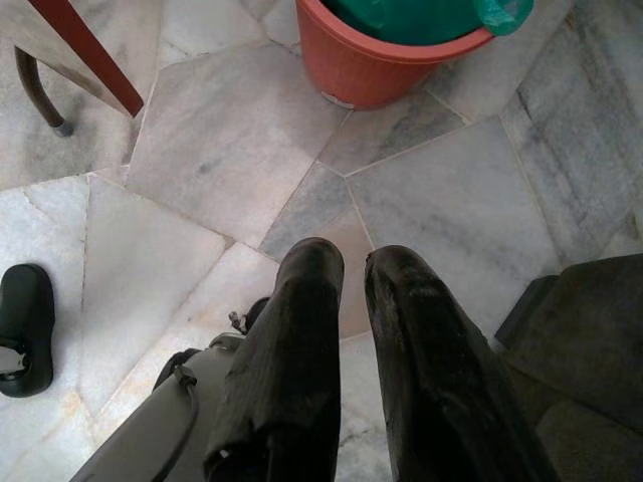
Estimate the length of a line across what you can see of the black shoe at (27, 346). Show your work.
Physical span ~ 19.2 cm
Edge pixels: (27, 263), (27, 396)
Span in pixels = 396 - 263 = 133 px
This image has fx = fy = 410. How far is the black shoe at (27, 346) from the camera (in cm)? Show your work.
Depth = focal length * physical span / span in pixels = 410 * 19.2 / 133 = 59.2 cm
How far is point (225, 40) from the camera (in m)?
0.64
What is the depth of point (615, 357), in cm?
42.1
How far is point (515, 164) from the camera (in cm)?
67.6
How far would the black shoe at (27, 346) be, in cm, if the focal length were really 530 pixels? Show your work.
Depth = focal length * physical span / span in pixels = 530 * 19.2 / 133 = 76.5 cm
